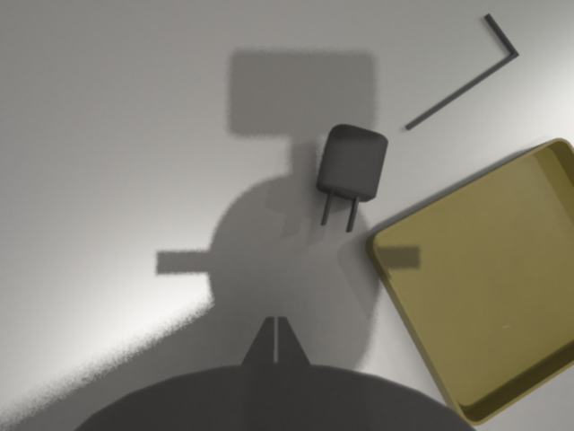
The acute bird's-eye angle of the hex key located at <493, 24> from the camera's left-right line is 35°.
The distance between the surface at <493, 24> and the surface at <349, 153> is 124 mm.
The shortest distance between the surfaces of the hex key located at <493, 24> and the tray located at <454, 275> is 39 mm.
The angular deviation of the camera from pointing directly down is 9°.
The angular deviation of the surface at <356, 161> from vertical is 90°.
